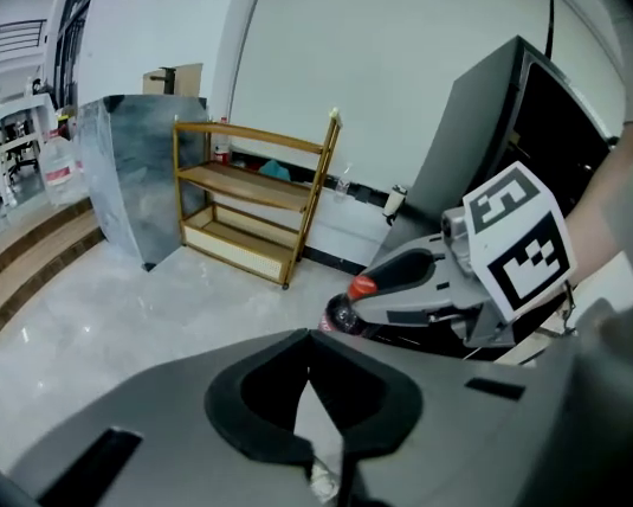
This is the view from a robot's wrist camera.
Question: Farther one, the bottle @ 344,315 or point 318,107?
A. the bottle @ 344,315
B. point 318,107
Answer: B

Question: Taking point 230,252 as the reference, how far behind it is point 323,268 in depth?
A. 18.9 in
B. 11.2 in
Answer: B

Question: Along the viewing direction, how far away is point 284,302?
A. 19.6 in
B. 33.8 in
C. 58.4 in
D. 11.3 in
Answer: B

